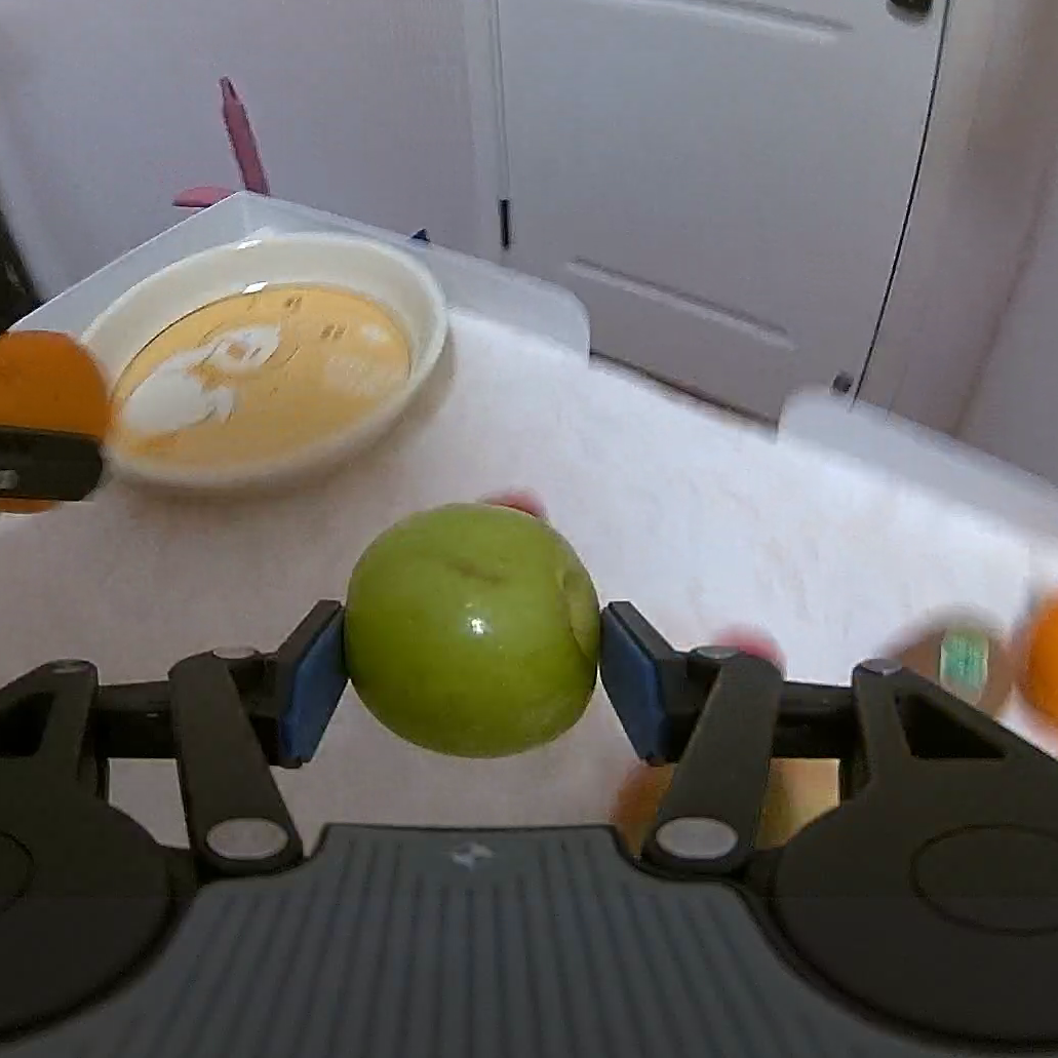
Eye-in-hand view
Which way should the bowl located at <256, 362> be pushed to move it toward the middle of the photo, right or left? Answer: right
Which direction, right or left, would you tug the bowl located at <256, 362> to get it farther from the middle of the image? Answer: left
